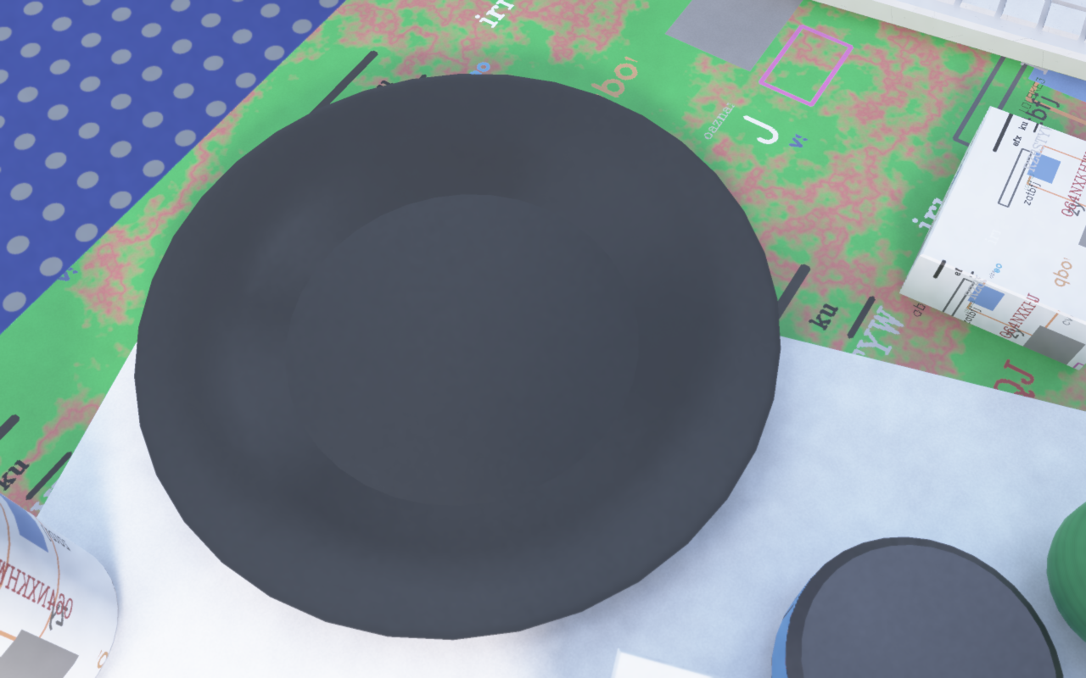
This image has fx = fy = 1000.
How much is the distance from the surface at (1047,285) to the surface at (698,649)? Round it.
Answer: 19 centimetres.
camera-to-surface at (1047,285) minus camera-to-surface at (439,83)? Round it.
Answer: -7 centimetres.
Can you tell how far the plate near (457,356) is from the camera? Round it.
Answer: 40 centimetres.
